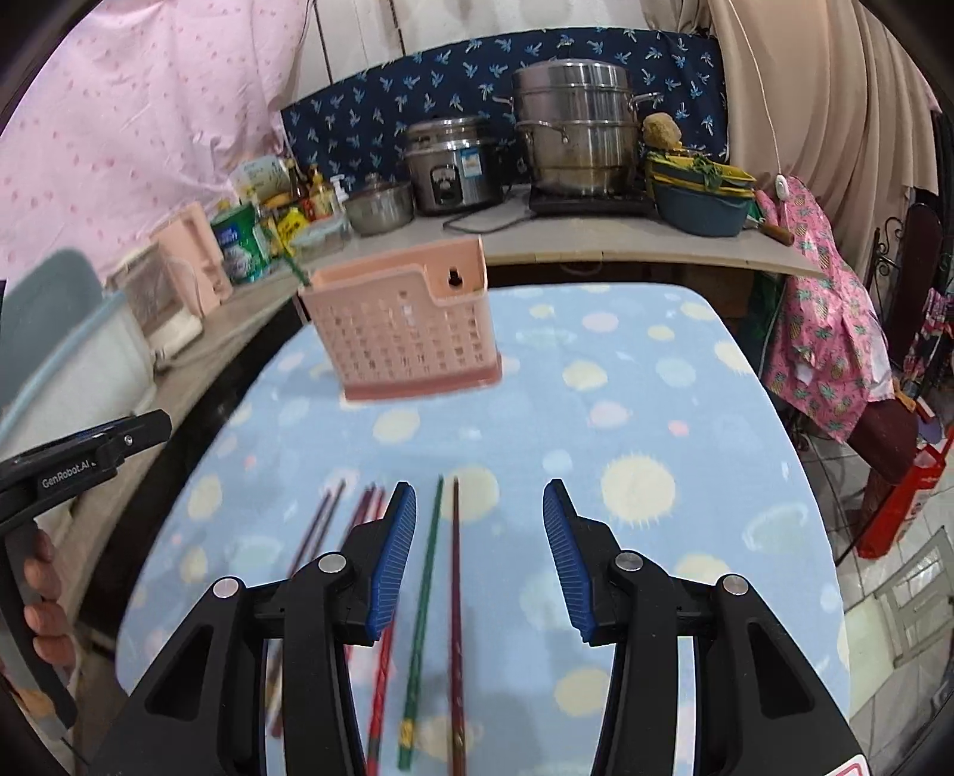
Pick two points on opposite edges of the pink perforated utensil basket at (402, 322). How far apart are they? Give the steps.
Physical size: about 16.0 cm
Edge pixels: (387, 251), (411, 396)
Size in the image = sqrt((411 - 387)^2 + (396 - 251)^2) = 147 px
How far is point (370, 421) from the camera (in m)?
0.385
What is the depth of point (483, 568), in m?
0.247
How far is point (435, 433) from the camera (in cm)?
35.5
